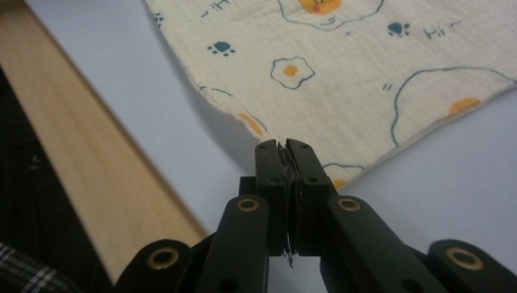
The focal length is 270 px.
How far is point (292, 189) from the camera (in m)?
0.083
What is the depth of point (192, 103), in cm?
18.2
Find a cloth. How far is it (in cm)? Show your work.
Position in the image: (340, 73)
Endpoints: (200, 94), (499, 94)
Size in the image = 499 - 200 = 299 px
True size: about 18.9 cm
Distance = focal length * true size / size in the image = 270 * 18.9 / 299 = 17.1 cm
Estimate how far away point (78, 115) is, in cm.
19.1
